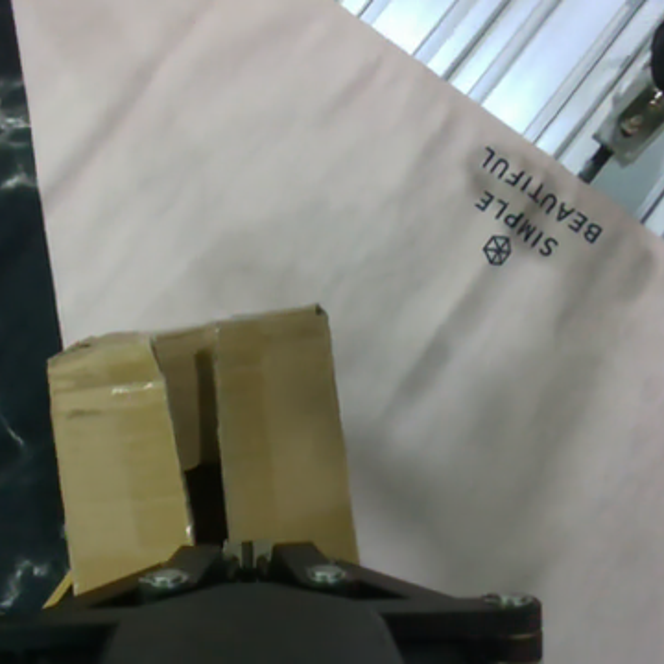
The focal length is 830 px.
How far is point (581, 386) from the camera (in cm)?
48.3
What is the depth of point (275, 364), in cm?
34.0
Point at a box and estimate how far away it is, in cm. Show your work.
Position in the image: (201, 449)
Edges: (60, 468), (342, 433)
Apparent size = √((342 - 60)² + (468 - 433)²) = 284 px
True size ≈ 11.3 cm
Depth = focal length · true size / apparent size = 830 · 11.3 / 284 = 33.0 cm
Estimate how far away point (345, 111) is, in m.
0.48
